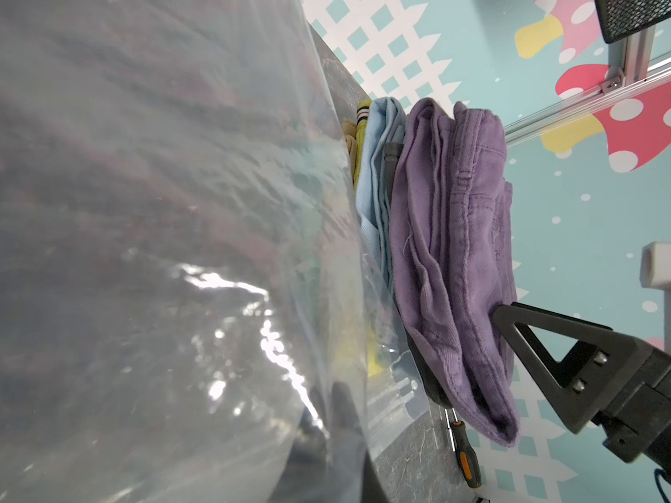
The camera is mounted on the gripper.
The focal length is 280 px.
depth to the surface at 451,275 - 22 centimetres.
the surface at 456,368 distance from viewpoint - 19 centimetres.
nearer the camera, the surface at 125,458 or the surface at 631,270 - The surface at 125,458.
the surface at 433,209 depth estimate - 24 centimetres.
